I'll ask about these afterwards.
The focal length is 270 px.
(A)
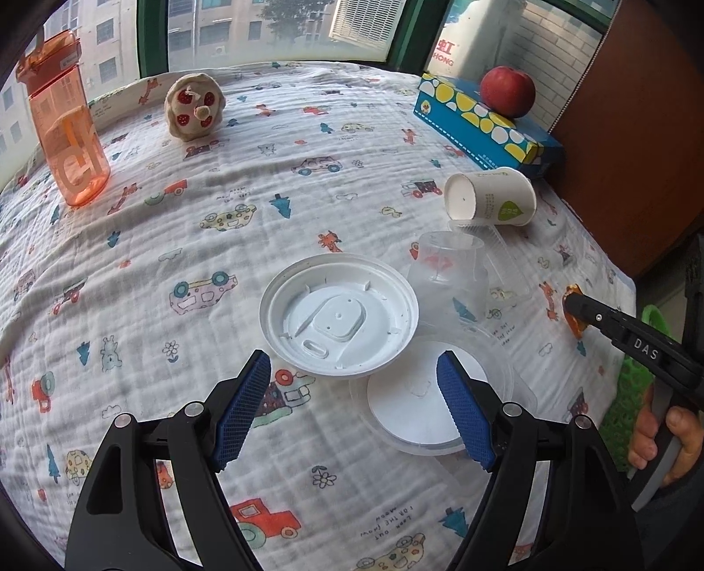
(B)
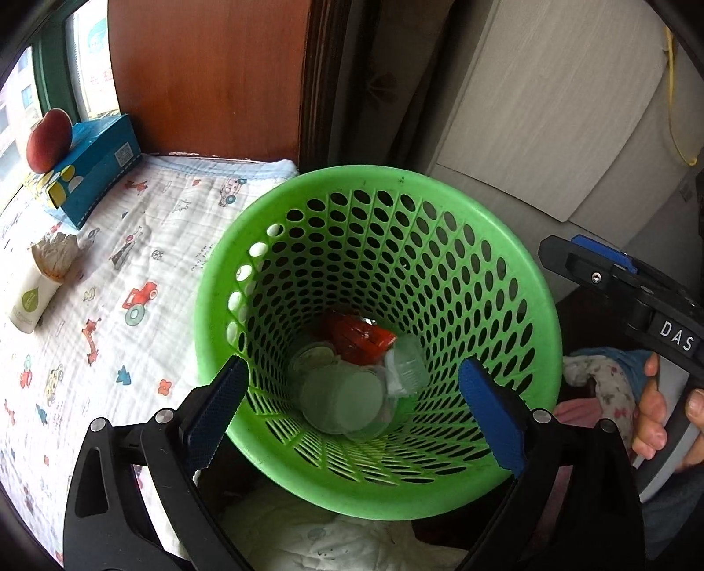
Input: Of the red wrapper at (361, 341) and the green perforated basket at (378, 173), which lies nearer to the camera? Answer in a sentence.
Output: I'd say the green perforated basket.
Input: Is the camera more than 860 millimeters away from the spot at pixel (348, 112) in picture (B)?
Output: no
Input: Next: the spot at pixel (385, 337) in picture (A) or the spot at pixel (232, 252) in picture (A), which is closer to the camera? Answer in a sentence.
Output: The spot at pixel (385, 337) in picture (A) is closer to the camera.
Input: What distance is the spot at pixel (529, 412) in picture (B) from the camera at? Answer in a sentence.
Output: It's roughly 68 millimeters from the lens.
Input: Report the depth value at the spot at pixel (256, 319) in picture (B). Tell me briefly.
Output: Maybe 222 millimeters.
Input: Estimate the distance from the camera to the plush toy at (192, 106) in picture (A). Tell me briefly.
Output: Maybe 216 millimeters.
